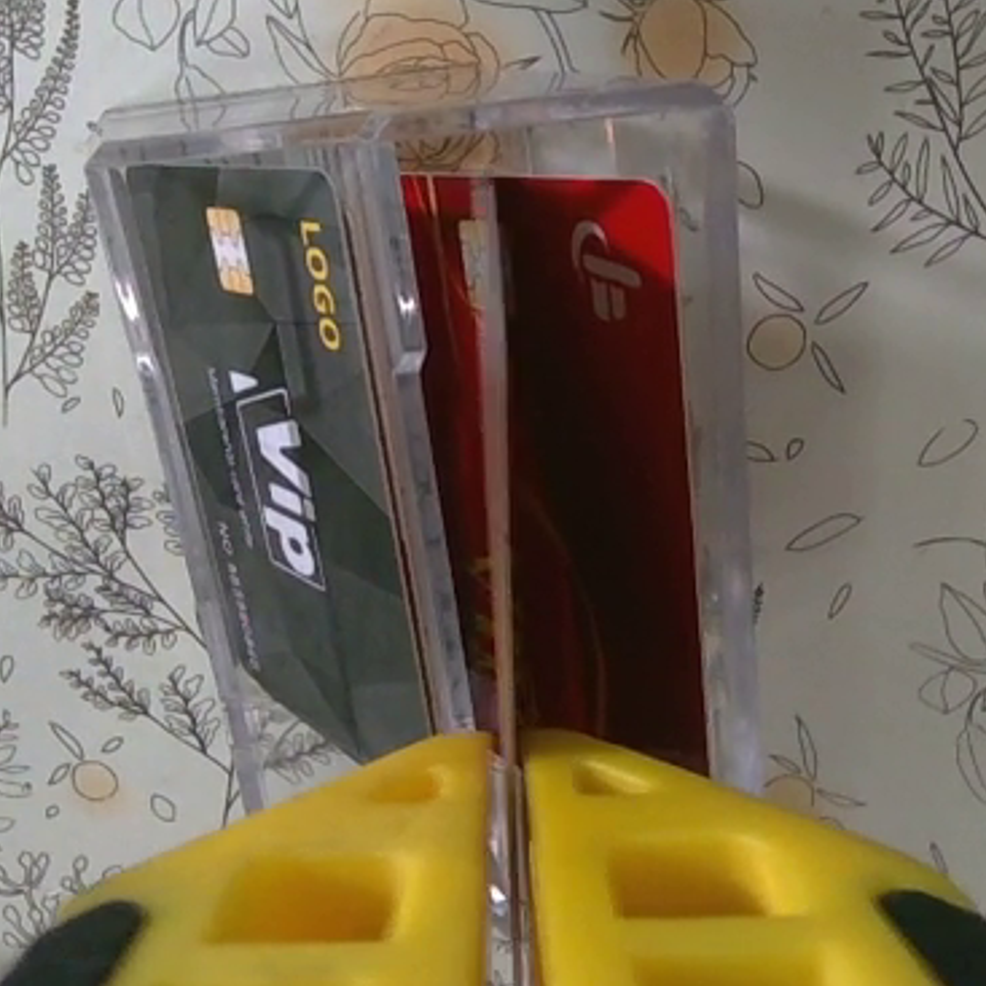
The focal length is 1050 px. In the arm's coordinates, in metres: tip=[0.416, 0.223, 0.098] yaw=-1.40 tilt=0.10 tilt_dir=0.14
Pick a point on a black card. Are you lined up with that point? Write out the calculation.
Black card: pixel (272, 514)
Where the gripper would land: (501, 588)
Offset right in the image ≈ -0.032 m
Offset up in the image ≈ -0.003 m
Image right, in the arm's axes = (cos(yaw), sin(yaw)) = (cos(-1.40), sin(-1.40)) = (0.170, -0.985)
Image up, in the arm's axes = (-sin(yaw), cos(yaw)) = (0.985, 0.170)
Move = offset right × image right + offset up × image up = -0.032 × (0.170, -0.985) + (-0.003) × (0.985, 0.170) = (-0.008, 0.031) m
New position = tip + move = (0.416, 0.223) + (-0.008, 0.031) = (0.408, 0.254) m
Length of the move = √((-0.008)² + 0.031²) = 0.032 m
Lined up (within 0.02 m)? 0.032 ≥ 0.02, so no
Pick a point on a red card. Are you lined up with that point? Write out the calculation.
Red card: pixel (608, 487)
Where the gripper would land: (501, 588)
Offset right in the image ≈ 0.012 m
Offset up in the image ≈ 0.015 m
Image right, in the arm's axes = (cos(yaw), sin(yaw)) = (cos(-1.40), sin(-1.40)) = (0.170, -0.985)
Image up, in the arm's axes = (-sin(yaw), cos(yaw)) = (0.985, 0.170)
Move = offset right × image right + offset up × image up = 0.012 × (0.170, -0.985) + 0.015 × (0.985, 0.170) = (0.017, -0.009) m
New position = tip + move = (0.416, 0.223) + (0.017, -0.009) = (0.433, 0.214) m
Length of the move = √(0.017² + (-0.009)²) = 0.019 m
Lined up (within 0.02 m)? 0.019 < 0.02, so yes
